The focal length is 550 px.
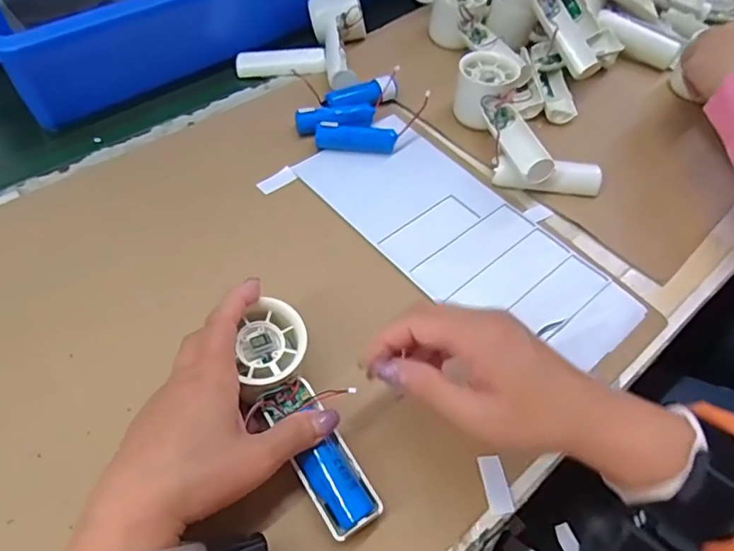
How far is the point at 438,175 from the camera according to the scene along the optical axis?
0.51 m

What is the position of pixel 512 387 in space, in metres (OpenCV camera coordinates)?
(0.074, 0.056, 0.280)

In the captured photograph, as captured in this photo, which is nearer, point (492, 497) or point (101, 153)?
point (492, 497)

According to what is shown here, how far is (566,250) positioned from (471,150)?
141 mm

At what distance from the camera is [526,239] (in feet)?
1.53

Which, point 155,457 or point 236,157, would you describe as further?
point 236,157

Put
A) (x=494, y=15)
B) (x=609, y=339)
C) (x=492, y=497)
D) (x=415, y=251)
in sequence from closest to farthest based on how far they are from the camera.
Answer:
(x=492, y=497), (x=609, y=339), (x=415, y=251), (x=494, y=15)

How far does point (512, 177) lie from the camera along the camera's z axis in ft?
1.60

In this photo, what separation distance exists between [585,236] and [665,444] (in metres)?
0.24

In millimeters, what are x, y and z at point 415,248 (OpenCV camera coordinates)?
(40, -22, 454)

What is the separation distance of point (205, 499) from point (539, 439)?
0.17 m

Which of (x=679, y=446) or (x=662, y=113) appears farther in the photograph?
(x=662, y=113)

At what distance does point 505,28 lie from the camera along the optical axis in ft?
2.00

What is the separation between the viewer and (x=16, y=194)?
0.46 meters

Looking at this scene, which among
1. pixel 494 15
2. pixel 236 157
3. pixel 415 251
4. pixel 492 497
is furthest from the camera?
pixel 494 15

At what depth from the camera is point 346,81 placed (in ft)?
1.80

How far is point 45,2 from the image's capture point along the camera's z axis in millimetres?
609

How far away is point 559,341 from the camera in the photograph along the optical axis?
1.326ft

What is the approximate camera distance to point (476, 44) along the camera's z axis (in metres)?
0.60

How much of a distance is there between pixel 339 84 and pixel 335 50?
1.58 inches

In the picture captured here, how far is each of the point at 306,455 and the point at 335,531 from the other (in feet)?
0.15

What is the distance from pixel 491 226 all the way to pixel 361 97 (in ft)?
0.60

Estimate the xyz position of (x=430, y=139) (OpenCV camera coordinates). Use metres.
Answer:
(0.062, -0.132, 0.537)
